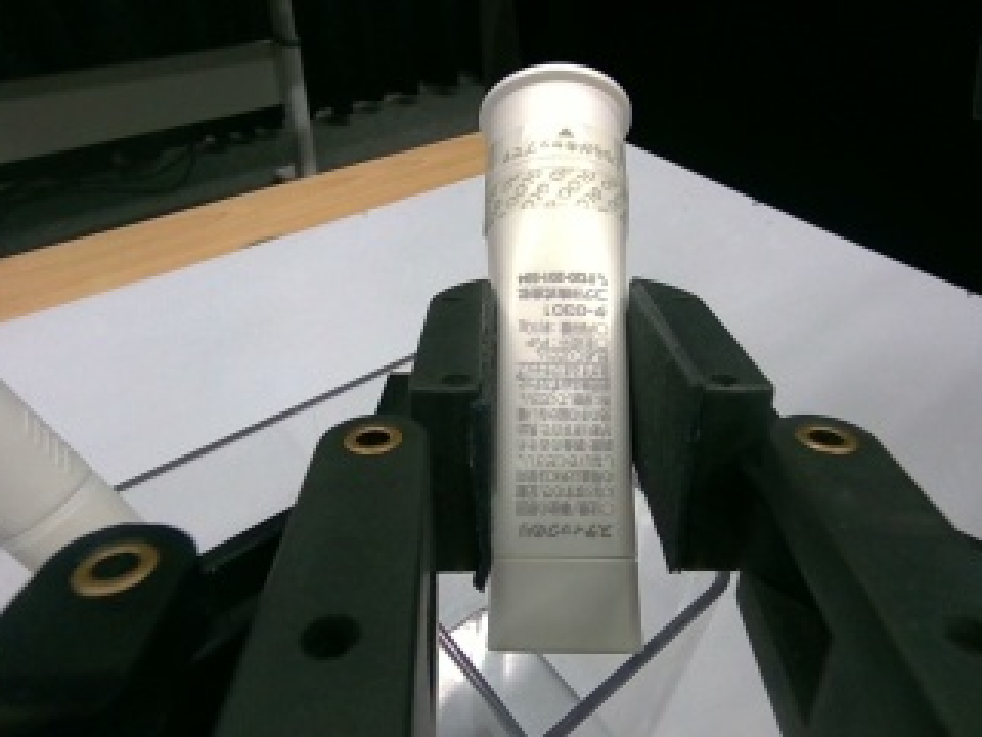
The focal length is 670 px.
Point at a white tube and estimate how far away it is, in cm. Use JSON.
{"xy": [556, 323], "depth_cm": 8.9}
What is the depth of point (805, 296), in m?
0.327
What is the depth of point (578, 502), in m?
0.088
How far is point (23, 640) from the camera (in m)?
0.049
